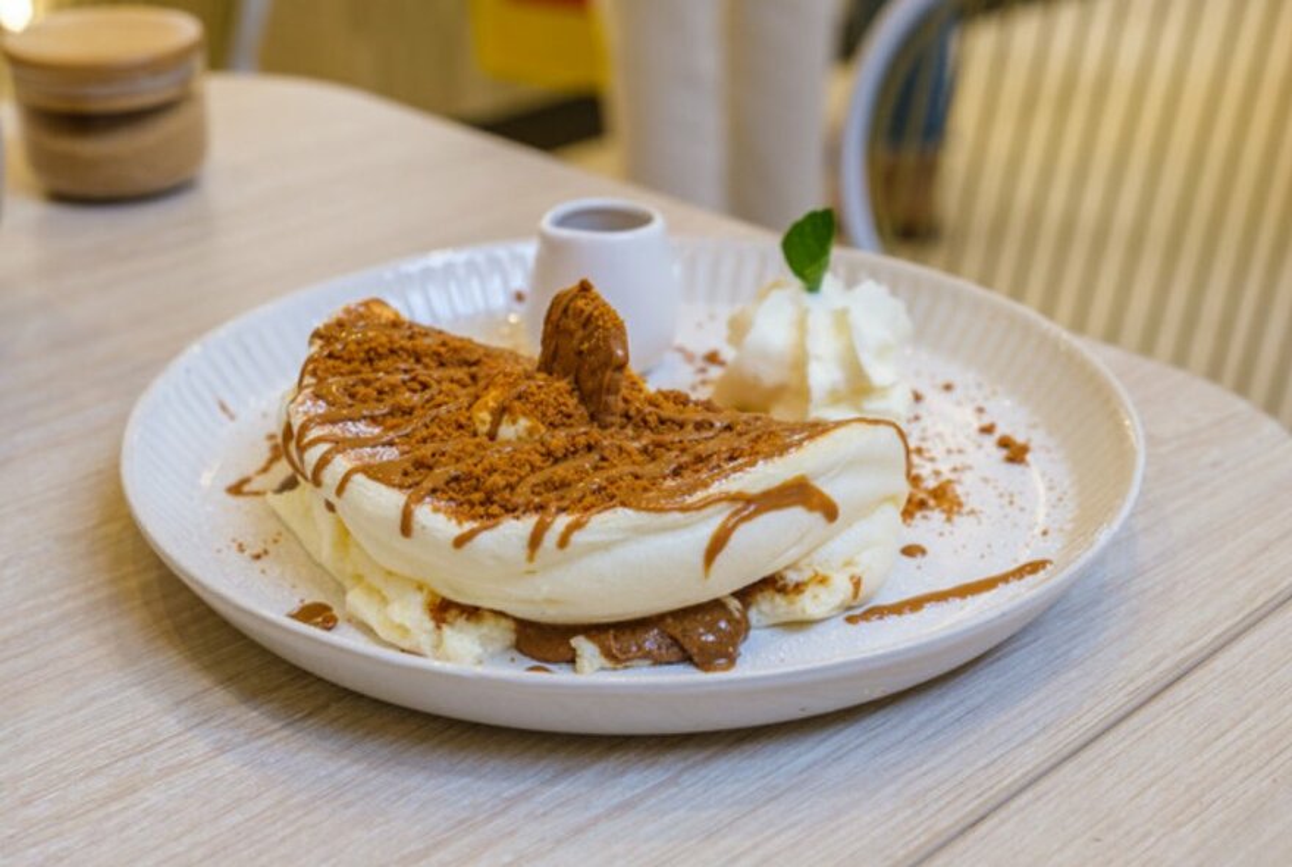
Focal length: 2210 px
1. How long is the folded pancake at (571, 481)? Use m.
0.150 metres
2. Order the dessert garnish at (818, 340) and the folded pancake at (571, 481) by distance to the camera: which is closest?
The folded pancake
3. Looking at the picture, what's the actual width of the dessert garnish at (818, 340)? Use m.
0.055 metres
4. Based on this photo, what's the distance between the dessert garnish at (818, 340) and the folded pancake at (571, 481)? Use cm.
14.3 centimetres
